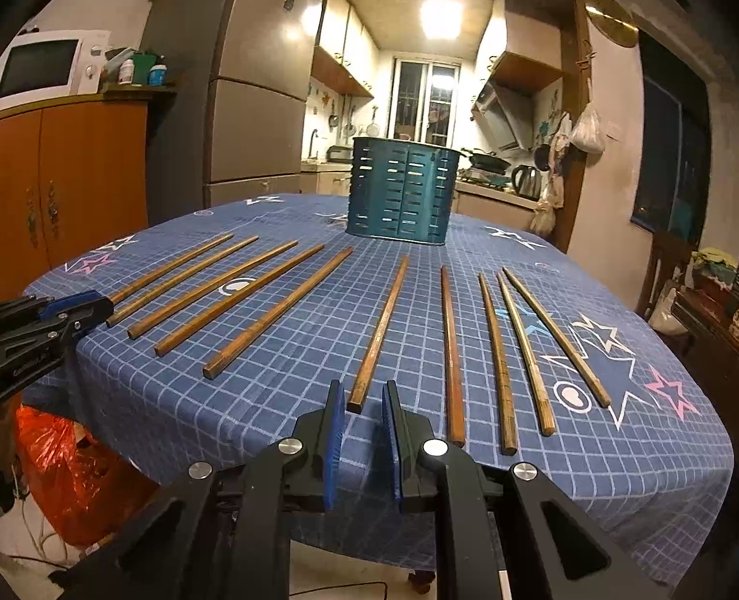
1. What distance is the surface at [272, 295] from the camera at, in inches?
Roughly 8.8in.
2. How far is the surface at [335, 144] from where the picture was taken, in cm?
Roughly 312.4cm.
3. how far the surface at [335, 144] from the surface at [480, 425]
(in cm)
~356.1cm
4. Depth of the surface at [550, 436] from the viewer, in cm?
Depth: 11.6cm.
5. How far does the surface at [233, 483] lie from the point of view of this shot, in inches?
It's about 2.4in away.
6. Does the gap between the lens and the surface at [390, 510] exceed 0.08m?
yep
